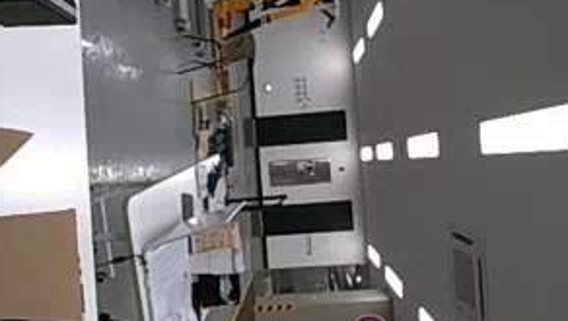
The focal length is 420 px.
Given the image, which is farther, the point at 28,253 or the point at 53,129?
the point at 53,129

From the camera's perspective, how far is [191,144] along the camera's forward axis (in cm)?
437.1

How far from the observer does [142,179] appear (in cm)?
300.3

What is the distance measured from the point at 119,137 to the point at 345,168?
7.612 meters

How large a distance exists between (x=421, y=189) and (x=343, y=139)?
4.386 metres

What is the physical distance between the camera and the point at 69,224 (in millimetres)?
300

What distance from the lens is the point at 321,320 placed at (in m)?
7.843

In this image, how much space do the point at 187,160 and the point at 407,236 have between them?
3726 millimetres

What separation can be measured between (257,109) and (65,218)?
9.580m

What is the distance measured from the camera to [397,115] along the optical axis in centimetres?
650.9

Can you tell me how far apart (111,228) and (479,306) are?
3287mm

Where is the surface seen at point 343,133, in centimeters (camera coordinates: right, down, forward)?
(136.5, -62.8, 982.4)

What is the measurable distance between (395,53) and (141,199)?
5.906m

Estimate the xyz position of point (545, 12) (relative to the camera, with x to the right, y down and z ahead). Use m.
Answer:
(1.632, -0.925, 2.666)

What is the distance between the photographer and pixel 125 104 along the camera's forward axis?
2.825 m

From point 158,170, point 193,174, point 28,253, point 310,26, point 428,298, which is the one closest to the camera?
point 28,253

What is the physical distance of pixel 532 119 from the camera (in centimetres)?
283.3

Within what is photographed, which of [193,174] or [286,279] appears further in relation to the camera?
[286,279]

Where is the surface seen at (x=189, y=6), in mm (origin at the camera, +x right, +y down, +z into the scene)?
(-1035, -1682, 4627)

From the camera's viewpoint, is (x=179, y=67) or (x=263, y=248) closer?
(x=179, y=67)

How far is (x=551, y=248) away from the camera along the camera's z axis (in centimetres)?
273.1

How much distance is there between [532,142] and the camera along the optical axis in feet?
9.328

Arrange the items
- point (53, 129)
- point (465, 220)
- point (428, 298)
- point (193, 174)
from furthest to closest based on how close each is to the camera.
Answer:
point (428, 298), point (465, 220), point (193, 174), point (53, 129)
